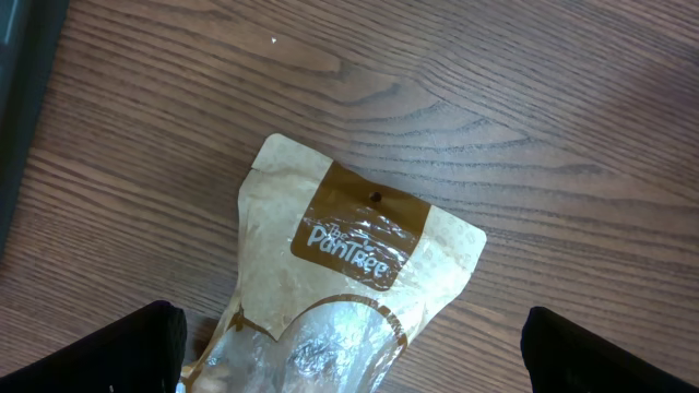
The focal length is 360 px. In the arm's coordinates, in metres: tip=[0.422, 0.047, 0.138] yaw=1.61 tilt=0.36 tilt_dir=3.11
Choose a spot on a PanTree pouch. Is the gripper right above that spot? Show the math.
PanTree pouch: pixel (357, 257)
Going straight down, the gripper lands at: (344, 234)
Offset right in the image ~ 0.008 m
Offset up in the image ~ -0.014 m
Image right, in the arm's axes = (cos(yaw), sin(yaw)) = (cos(1.61), sin(1.61)) = (-0.039, 0.999)
Image up, in the arm's axes = (-sin(yaw), cos(yaw)) = (-0.999, -0.039)
Move = offset right * image right + offset up * image up = 0.008 * (-0.039, 0.999) + (-0.014) * (-0.999, -0.039) = (0.014, 0.009) m
New position = tip + move = (0.422, 0.047) + (0.014, 0.009) = (0.436, 0.056) m
Length of the move = sqrt(0.014**2 + 0.009**2) = 0.017 m
Lined up (within 0.02 m)? 0.017 < 0.02, so yes
